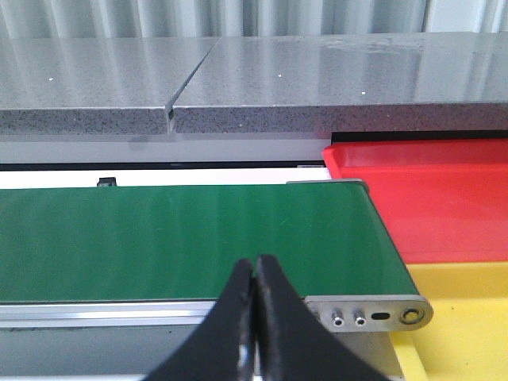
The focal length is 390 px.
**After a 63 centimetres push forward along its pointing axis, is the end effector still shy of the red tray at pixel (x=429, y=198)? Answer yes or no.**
No

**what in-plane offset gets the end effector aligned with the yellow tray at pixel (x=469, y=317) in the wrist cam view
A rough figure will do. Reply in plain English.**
Translate 17 centimetres right and 14 centimetres down.

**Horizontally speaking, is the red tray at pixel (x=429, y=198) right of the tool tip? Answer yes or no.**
Yes

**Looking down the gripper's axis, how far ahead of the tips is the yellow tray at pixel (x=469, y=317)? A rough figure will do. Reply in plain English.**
Close to 16 centimetres.

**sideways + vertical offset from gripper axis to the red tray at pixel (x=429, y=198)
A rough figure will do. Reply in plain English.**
Move the gripper 21 centimetres right and 12 centimetres down.

